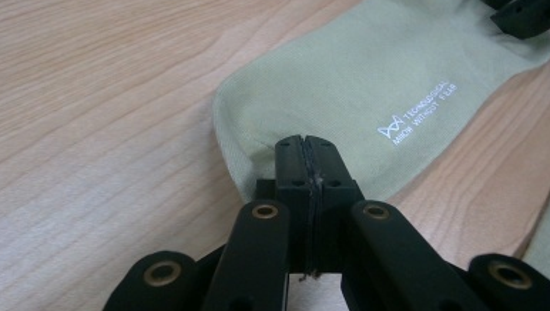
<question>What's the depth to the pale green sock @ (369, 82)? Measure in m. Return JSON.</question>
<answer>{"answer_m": 0.121}</answer>
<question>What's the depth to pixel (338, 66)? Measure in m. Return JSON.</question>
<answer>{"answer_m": 0.121}</answer>
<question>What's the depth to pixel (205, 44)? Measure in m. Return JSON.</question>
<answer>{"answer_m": 0.129}</answer>
